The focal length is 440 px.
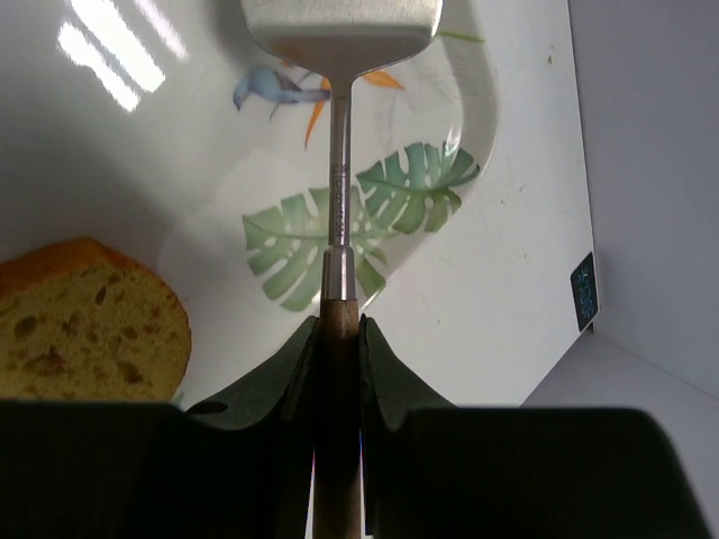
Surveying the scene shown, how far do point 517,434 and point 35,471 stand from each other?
35 millimetres

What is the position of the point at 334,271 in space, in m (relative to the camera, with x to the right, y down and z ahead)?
(-0.007, -0.001, 0.122)

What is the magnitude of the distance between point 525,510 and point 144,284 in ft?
0.487

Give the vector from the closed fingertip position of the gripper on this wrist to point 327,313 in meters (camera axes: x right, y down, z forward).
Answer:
(-0.003, -0.006, -0.029)

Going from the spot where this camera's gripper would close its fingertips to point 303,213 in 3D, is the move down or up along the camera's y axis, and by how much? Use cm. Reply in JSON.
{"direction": "up", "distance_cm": 4.5}

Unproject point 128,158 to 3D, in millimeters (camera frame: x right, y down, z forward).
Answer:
(-80, -41, 152)

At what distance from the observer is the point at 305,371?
9.6 centimetres

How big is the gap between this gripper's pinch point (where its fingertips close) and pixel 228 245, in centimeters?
7.0

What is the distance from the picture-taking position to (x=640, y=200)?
328 millimetres

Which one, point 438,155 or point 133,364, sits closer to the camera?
point 133,364

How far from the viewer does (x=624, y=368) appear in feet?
1.643

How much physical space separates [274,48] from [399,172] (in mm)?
111

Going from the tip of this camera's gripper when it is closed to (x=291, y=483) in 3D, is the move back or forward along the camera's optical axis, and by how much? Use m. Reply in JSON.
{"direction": "back", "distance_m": 0.073}

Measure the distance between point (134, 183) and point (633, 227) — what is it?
36.2cm

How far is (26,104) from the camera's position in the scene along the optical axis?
0.426 feet

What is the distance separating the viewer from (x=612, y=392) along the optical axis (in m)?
0.492

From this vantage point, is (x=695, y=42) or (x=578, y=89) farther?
(x=578, y=89)

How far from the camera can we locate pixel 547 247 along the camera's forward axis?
0.358 metres

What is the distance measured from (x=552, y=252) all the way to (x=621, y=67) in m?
0.149

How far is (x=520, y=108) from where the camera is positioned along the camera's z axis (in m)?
0.267

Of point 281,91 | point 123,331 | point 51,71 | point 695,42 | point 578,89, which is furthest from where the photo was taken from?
point 578,89

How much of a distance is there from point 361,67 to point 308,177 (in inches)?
2.94

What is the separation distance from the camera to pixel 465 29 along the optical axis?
0.665ft

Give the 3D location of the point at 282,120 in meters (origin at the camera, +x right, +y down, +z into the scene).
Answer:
(-0.031, -0.063, 0.178)

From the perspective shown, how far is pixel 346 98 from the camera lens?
126 mm

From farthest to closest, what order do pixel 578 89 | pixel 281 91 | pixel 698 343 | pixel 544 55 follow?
pixel 698 343 → pixel 578 89 → pixel 544 55 → pixel 281 91

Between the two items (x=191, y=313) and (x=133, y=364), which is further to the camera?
(x=191, y=313)
